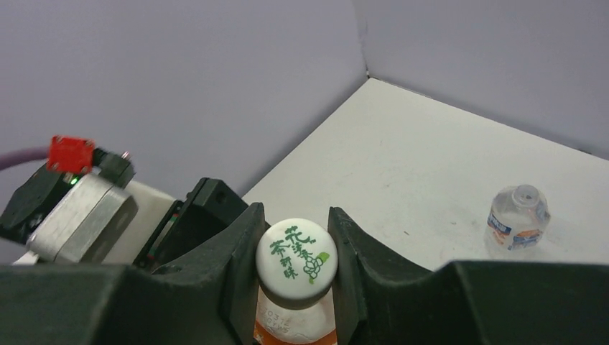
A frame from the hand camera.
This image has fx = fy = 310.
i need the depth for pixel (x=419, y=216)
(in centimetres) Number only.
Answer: 64.8
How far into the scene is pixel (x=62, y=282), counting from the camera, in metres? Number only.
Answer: 0.032
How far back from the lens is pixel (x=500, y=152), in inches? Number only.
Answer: 26.5
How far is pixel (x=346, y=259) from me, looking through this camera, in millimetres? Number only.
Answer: 93
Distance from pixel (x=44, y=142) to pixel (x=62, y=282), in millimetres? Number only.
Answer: 625
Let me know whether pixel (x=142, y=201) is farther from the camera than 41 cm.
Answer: No
